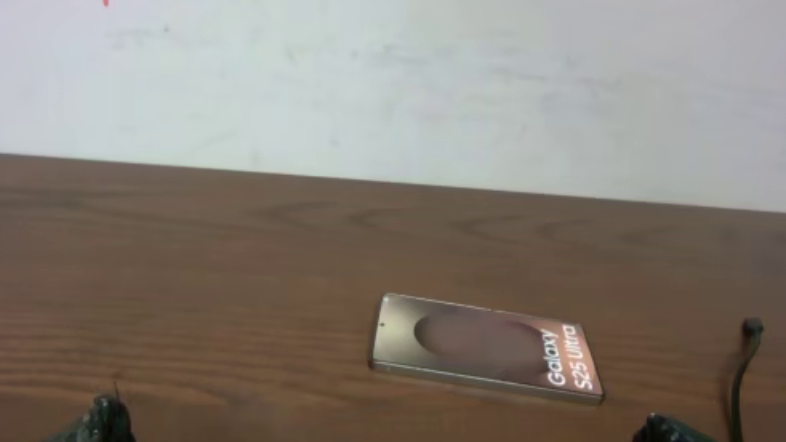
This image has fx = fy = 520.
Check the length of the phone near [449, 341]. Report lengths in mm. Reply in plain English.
My estimate is 157 mm.
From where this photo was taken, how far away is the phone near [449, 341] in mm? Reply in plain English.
I'd say 371 mm.
